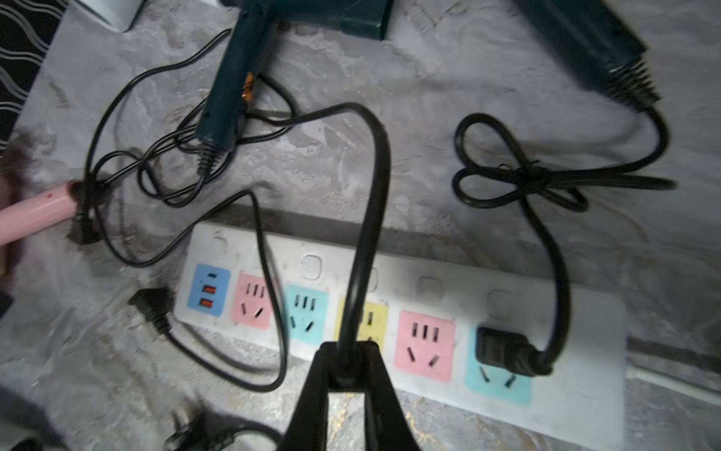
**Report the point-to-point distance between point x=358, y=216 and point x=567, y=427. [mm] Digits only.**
172

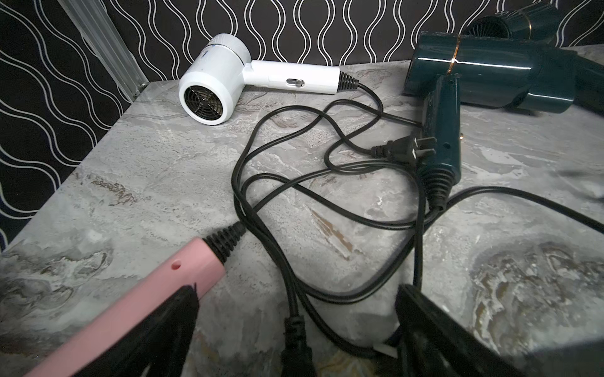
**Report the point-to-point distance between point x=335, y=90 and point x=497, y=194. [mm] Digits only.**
202

